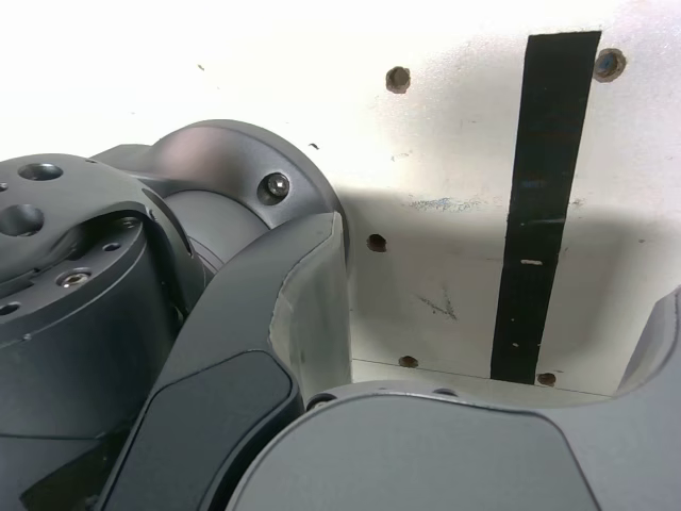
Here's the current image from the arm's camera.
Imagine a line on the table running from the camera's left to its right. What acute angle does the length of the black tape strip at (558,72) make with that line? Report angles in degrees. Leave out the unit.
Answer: 84
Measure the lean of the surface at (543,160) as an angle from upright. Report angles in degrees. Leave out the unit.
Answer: 89
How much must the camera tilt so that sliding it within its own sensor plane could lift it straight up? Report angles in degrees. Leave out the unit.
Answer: 54
